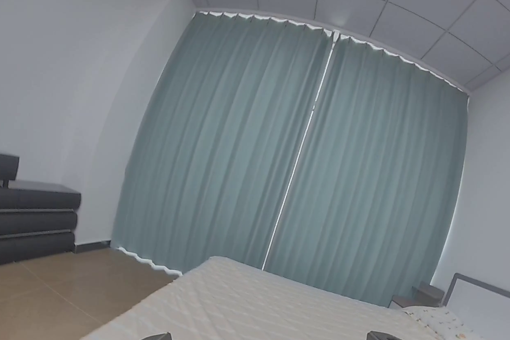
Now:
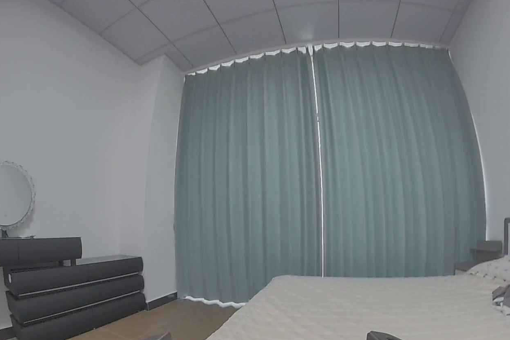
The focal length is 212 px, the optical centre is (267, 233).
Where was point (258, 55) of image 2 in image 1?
[280, 19]
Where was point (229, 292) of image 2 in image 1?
[164, 256]
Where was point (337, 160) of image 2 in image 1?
[317, 157]
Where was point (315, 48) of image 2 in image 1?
[341, 36]
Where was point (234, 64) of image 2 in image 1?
[252, 18]
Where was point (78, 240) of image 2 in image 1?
[16, 160]
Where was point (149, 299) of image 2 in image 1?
[78, 241]
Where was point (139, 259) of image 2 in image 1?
[77, 196]
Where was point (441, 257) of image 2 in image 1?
[383, 285]
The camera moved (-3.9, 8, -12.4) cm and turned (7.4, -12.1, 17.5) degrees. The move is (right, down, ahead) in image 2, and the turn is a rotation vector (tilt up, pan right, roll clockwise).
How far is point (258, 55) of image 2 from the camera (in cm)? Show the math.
Same point in image 1: (280, 19)
Lens distortion: too large to triangulate
Estimated depth ≈ 207.8 cm
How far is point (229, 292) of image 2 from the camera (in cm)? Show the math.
Same point in image 1: (164, 256)
Lens distortion: too large to triangulate
Estimated depth ≈ 220.3 cm
